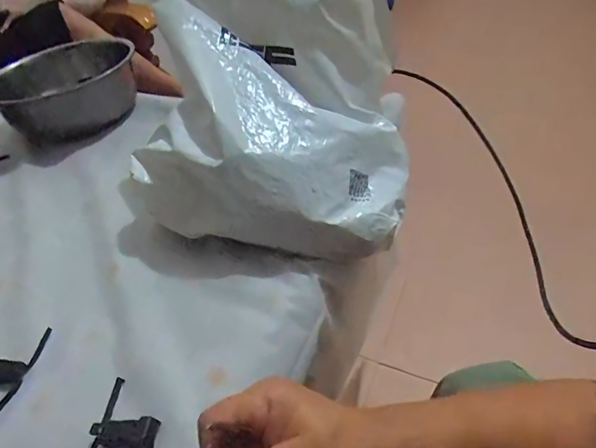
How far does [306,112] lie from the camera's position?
41.2 centimetres

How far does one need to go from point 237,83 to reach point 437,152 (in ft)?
1.345

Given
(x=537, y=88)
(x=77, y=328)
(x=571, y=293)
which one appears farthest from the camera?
(x=571, y=293)

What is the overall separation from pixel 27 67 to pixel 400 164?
623mm

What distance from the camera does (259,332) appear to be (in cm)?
36.5

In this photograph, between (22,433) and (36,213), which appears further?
(36,213)

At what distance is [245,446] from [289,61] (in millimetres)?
372

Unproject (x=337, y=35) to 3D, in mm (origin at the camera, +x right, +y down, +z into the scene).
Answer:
(43, -202, 448)

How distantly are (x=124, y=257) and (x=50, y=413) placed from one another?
0.157m

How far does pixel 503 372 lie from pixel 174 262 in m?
0.351

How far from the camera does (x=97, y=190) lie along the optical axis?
545 mm

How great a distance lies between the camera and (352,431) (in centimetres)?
24.8

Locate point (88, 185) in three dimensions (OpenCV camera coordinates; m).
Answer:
(-0.281, -0.051, 0.559)

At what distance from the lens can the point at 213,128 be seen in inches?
15.16

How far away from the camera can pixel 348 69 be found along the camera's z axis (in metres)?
0.471

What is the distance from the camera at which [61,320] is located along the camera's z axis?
15.56 inches

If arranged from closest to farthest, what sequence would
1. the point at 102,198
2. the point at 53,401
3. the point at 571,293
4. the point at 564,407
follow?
the point at 564,407, the point at 53,401, the point at 102,198, the point at 571,293

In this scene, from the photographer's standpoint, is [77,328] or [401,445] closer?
[401,445]

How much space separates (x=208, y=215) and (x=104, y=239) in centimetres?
14.3

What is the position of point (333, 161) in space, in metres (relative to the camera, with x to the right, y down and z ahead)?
(0.034, -0.060, 0.402)

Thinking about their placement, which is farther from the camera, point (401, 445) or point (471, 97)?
point (471, 97)

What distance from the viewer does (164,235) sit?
437 millimetres

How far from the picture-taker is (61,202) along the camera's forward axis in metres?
0.545
